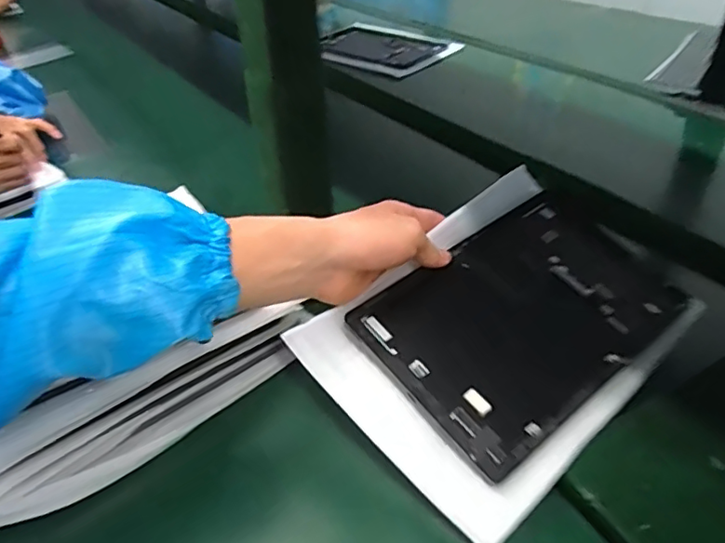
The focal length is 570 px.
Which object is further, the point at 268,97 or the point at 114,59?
the point at 114,59

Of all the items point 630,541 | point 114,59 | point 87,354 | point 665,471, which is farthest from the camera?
point 114,59

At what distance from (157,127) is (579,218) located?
2.994 feet

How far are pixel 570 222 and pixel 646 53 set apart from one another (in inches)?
31.97

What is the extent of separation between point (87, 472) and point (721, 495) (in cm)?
40.0

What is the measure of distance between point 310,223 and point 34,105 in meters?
0.68

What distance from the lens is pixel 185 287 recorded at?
313 mm

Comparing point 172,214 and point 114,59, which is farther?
point 114,59

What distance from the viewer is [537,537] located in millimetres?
341

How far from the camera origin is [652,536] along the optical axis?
336 mm

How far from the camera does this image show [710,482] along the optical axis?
1.193 ft

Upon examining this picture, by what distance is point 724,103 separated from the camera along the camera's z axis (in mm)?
825

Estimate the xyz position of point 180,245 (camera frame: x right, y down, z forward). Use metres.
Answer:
(-0.104, -0.015, 0.324)

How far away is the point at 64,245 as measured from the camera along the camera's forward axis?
11.35 inches

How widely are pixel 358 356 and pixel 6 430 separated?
0.749 ft

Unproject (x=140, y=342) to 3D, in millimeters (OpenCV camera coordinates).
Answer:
(-123, 40, 315)

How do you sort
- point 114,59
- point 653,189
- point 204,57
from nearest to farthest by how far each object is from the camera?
point 653,189
point 114,59
point 204,57

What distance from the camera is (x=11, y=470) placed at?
0.35 m

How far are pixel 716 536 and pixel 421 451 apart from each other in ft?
0.57

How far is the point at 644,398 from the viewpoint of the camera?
41.1cm

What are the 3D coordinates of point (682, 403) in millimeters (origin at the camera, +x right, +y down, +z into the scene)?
(226, 93, 413)

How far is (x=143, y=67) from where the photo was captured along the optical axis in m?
1.18

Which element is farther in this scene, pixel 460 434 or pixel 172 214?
pixel 460 434
